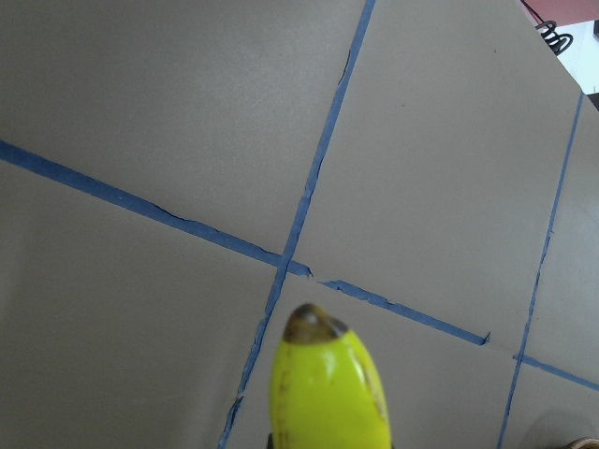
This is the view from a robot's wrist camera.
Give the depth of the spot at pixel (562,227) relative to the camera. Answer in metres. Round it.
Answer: I'd say 0.62 m.
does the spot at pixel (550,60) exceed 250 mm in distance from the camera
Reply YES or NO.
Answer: YES
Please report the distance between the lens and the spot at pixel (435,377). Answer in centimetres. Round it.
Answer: 47 cm, roughly.
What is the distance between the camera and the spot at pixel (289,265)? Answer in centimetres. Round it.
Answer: Depth: 36 cm.
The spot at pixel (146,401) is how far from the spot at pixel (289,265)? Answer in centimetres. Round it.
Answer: ~14 cm
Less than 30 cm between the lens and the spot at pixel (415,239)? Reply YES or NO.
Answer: NO
